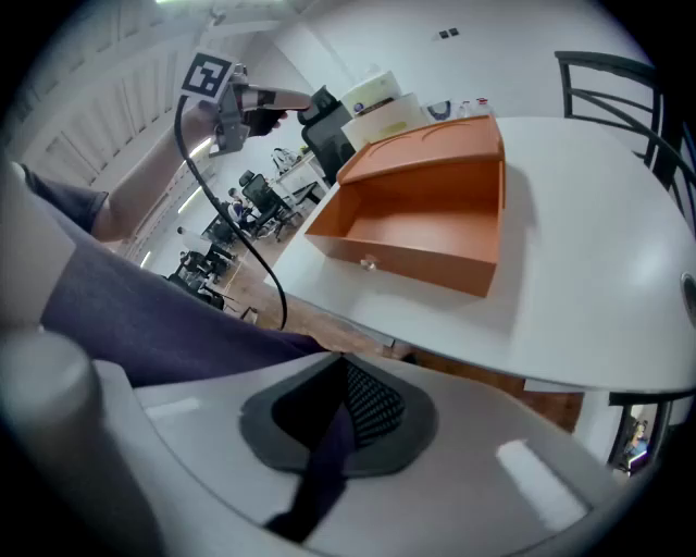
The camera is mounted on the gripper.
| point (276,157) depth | 1.91 m |
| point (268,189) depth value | 2.33 m |
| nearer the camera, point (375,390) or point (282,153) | point (375,390) |
